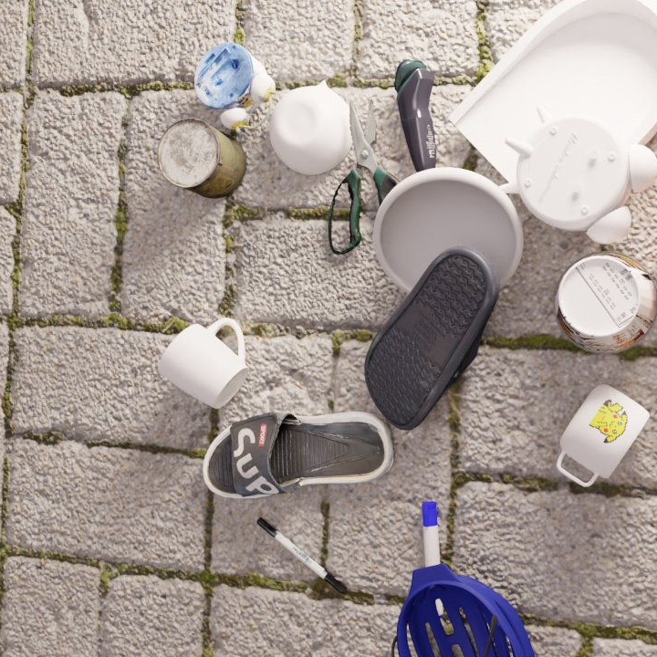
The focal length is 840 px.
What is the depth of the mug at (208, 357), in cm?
109.6
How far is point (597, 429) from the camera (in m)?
0.919
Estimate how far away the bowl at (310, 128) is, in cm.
107.4
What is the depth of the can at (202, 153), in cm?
109.8
